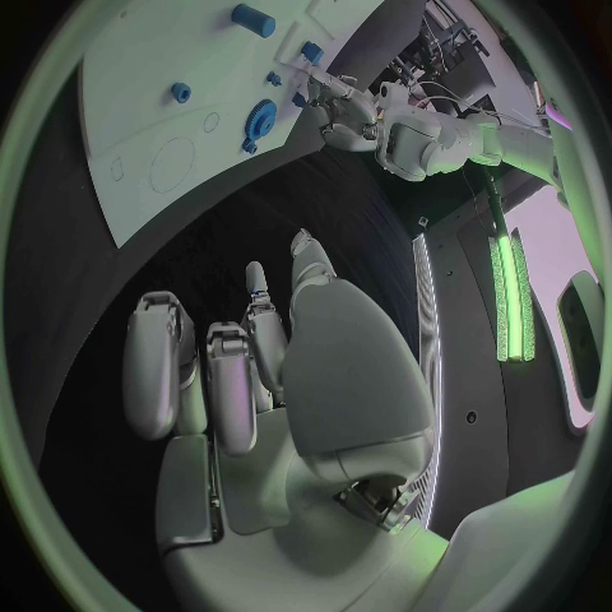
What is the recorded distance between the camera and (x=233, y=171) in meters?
0.293

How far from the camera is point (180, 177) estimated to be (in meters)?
0.169

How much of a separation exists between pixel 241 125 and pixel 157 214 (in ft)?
0.528

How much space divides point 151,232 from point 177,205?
0.055 m

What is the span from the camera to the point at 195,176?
195mm

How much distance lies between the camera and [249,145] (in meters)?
0.236

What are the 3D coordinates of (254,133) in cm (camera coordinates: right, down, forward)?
(-7.5, -22.2, 21.7)

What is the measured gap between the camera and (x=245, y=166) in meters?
0.316

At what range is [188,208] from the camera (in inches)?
9.56

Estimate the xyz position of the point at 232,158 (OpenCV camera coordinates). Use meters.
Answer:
(-0.118, -0.204, 0.242)

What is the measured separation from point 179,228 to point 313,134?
499 mm

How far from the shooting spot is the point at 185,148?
14.3 cm

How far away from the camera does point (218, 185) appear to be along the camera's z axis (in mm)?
282

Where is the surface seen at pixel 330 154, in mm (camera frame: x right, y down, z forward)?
(316, -1286, 1548)

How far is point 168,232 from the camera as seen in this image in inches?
9.13
